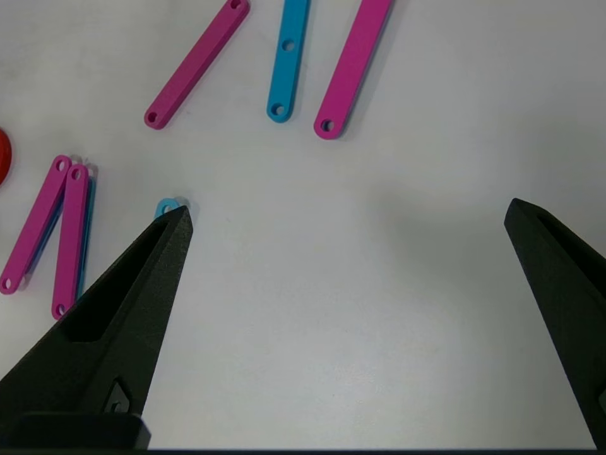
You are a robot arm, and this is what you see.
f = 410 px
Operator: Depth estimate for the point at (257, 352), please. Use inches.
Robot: 11.4 inches
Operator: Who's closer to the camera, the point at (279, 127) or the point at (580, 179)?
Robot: The point at (580, 179)
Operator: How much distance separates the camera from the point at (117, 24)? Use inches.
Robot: 14.8 inches
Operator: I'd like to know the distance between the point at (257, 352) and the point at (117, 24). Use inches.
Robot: 12.3 inches
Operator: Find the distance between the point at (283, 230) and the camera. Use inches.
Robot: 11.7 inches
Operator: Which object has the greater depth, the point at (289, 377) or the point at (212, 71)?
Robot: The point at (212, 71)
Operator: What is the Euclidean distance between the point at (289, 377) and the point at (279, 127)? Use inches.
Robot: 7.1 inches
